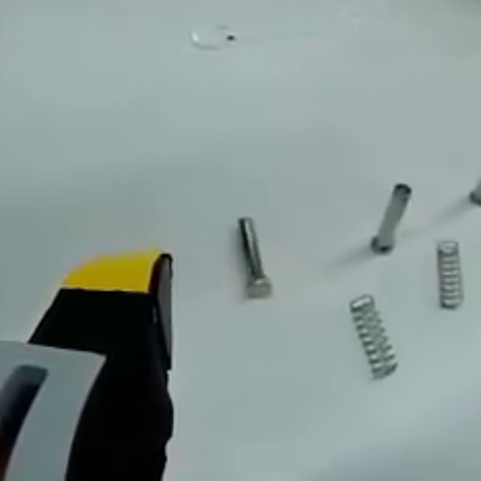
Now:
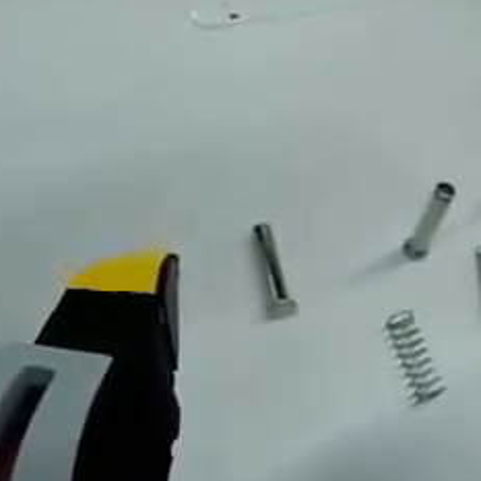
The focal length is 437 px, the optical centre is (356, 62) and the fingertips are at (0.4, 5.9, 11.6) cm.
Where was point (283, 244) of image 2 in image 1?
[263, 237]
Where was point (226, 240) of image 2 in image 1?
[211, 230]
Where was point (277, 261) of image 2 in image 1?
[256, 251]
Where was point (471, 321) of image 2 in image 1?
[430, 309]
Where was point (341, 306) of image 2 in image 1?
[312, 291]
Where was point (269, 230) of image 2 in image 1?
[251, 223]
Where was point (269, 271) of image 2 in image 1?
[248, 259]
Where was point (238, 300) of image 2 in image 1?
[220, 281]
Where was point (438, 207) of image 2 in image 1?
[398, 206]
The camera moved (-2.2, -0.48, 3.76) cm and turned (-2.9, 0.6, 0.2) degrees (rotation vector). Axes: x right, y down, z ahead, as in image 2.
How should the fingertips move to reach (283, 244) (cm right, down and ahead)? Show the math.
Match in image 1: (263, 237)
Lens distortion: large, but it mostly cancels out here
With the camera's turn undone = (263, 237) rotated by (2.9, -0.6, -0.2) degrees = (261, 213)
Parallax in y = 213 − 244 = -31 px
Pixels from centre = 213 − 62 = 151 px
Depth = (focal length × move down − pixels from centre × move ahead) ÷ parallax = (437 × (-0.48) − 151 × 3.76) ÷ (-31) = (-209.76 − 567.76) ÷ (-31) = -777.52 ÷ (-31) = 25.1 cm
Right of the camera ≈ -4.5 cm
Down from the camera ≈ 11.3 cm
From the fingertips = (right, down, depth) − fingertips = (-4.5, 11.3, 25.1) − (0.4, 5.9, 11.6) = (-4.9, 5.4, 13.5) cm
Would the fingertips close on that exact spot? no
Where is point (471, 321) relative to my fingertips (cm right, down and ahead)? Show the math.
Match in image 1: (430, 309)
Lens distortion: too large to triangulate
Depth ≈ 21.7 cm
Right of the camera ≈ 6.8 cm
Down from the camera ≈ 15.1 cm
From the fingertips = (right, down, depth) − fingertips = (6.8, 15.1, 21.7) − (0.4, 5.9, 11.6) = (6.4, 9.2, 10.1) cm
Would the fingertips close on that exact spot? no
